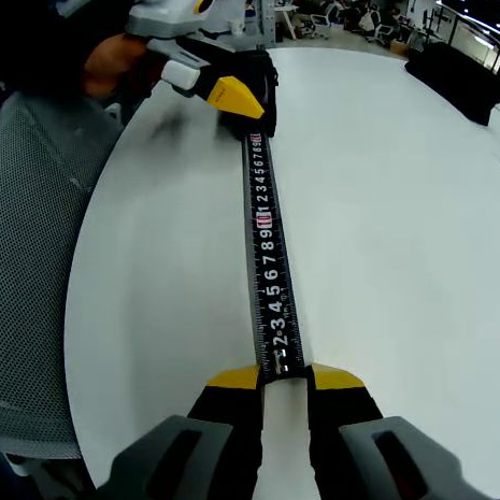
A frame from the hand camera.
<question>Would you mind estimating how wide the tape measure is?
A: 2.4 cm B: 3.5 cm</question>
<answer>A</answer>
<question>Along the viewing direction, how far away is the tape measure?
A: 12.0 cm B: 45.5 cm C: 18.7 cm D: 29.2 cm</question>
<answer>A</answer>
